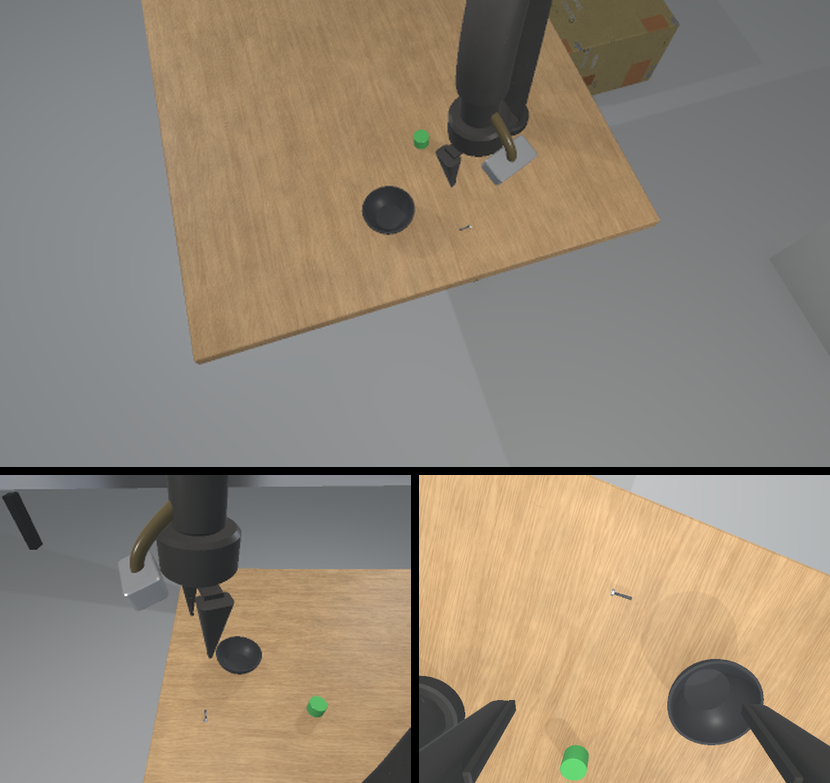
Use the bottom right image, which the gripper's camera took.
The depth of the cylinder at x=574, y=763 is 34.5 centimetres.
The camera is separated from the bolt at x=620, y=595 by 30.9 centimetres.
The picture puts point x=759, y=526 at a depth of 116.3 centimetres.
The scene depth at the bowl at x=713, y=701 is 34.7 centimetres.
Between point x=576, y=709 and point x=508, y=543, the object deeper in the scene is point x=576, y=709.
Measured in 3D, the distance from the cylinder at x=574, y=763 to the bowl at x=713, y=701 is 17.7 centimetres.
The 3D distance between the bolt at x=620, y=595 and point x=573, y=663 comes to 9.6 centimetres.
